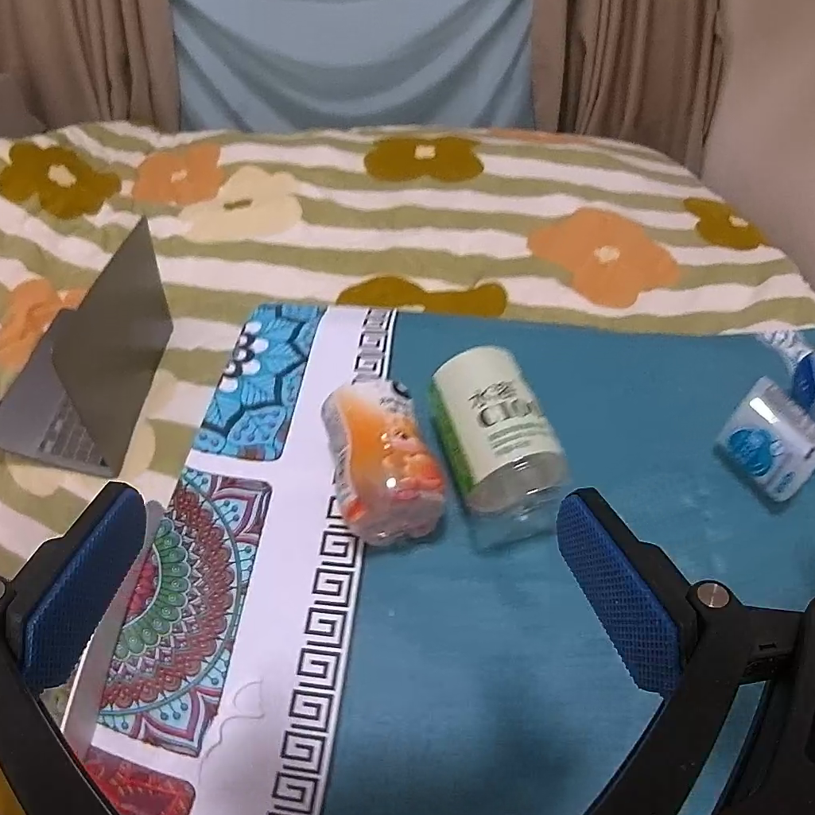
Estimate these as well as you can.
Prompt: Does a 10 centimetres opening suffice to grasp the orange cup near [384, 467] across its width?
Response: Yes.

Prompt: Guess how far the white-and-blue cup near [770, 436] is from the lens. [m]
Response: 0.238 metres.

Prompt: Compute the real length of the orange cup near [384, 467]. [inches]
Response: 4.0 inches.

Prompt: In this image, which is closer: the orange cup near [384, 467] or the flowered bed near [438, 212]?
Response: The orange cup.

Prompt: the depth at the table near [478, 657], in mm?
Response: 221 millimetres.

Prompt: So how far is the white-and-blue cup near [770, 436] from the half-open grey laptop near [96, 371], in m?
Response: 0.634 metres.

